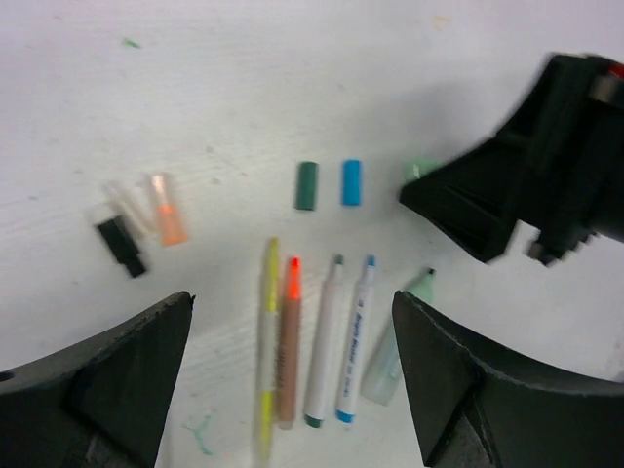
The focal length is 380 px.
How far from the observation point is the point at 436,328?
0.104 m

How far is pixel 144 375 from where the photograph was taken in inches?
4.15

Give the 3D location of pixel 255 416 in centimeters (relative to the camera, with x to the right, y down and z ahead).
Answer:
(-3.8, 11.1, 23.4)

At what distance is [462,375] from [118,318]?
18.4 cm

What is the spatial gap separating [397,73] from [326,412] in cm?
24.7

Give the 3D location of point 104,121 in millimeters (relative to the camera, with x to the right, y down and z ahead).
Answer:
(-114, -62, 202)

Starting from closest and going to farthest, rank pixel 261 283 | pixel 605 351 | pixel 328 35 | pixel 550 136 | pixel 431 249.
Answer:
1. pixel 550 136
2. pixel 261 283
3. pixel 328 35
4. pixel 431 249
5. pixel 605 351

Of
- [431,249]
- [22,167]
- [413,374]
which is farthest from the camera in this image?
[431,249]

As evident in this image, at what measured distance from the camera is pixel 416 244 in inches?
11.25

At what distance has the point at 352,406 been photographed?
0.254 meters

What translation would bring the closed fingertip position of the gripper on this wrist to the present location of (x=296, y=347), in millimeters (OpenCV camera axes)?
(-5, 45, 89)

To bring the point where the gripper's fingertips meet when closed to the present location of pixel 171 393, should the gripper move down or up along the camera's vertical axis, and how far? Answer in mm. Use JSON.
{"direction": "down", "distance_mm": 29}

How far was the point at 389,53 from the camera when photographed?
278 mm

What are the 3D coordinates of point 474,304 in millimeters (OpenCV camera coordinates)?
(128, 55, 310)

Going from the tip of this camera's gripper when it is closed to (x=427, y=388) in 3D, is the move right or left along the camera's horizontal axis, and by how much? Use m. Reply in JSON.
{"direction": "right", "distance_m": 0.040}

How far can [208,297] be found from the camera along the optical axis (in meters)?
0.223

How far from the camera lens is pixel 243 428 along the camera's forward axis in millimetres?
231

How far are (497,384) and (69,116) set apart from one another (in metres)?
0.224

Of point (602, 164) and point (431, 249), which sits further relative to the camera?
point (431, 249)

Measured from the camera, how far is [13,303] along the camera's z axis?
0.185m

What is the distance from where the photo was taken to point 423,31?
0.291 meters

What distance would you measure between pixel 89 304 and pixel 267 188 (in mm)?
118

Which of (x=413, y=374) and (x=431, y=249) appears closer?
(x=413, y=374)

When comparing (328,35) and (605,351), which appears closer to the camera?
(328,35)

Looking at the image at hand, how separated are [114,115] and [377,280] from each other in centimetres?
19.3

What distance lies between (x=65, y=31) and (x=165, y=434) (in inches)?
8.78

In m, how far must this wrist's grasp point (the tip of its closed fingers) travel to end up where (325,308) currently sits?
0.105
